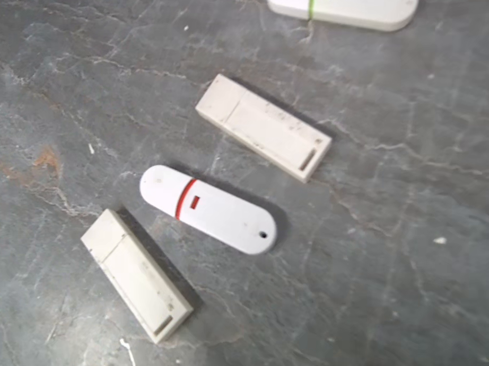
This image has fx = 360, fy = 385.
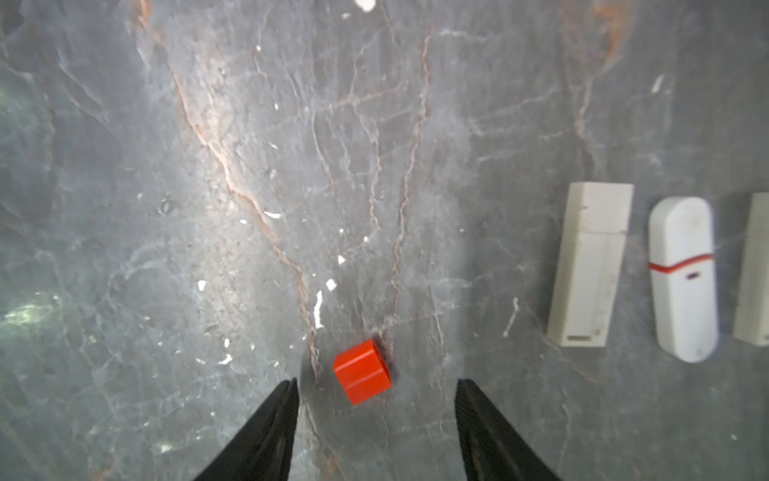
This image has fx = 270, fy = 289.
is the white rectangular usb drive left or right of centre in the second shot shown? right
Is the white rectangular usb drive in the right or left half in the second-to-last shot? left
